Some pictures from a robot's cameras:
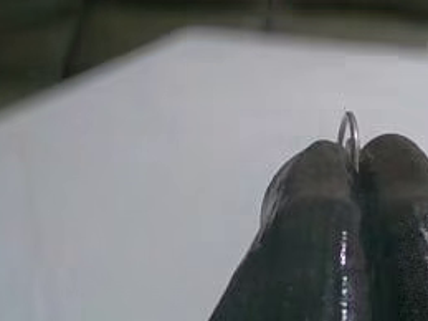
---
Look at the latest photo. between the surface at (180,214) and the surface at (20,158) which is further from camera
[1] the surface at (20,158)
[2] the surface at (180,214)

[1]

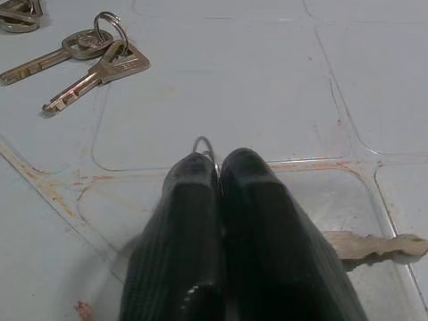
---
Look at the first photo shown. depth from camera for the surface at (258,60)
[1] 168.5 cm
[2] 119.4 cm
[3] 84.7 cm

[3]

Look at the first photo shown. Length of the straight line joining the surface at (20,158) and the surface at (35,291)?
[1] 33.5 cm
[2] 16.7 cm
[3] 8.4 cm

[2]

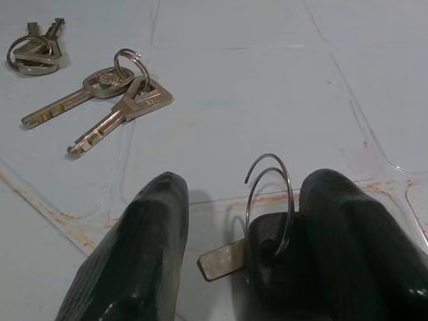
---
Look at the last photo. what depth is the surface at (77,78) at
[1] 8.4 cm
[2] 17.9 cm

[2]

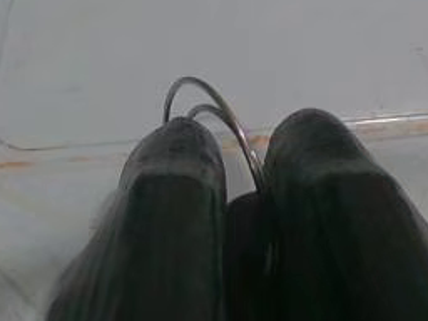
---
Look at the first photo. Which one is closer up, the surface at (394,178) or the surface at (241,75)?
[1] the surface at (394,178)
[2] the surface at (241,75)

[1]

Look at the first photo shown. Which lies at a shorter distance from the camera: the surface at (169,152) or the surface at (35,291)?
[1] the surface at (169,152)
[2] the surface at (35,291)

[2]

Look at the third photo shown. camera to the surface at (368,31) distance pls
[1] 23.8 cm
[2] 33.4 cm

[1]

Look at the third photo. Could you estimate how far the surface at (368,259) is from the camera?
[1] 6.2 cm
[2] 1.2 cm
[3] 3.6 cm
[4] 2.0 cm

[1]

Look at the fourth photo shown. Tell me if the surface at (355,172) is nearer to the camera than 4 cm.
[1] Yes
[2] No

[2]

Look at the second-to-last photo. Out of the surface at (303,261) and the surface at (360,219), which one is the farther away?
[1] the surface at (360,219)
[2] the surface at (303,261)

[2]

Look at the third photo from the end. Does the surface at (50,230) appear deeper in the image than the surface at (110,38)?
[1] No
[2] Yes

[1]

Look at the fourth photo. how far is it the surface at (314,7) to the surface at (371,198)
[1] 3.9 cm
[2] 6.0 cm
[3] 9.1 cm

[3]

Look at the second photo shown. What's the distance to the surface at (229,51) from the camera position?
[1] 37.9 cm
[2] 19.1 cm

[2]

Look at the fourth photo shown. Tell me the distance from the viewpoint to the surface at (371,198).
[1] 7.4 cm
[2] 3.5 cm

[1]

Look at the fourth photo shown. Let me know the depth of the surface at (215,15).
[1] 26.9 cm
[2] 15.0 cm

[2]

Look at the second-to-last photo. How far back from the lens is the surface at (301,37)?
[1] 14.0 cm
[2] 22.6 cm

[2]

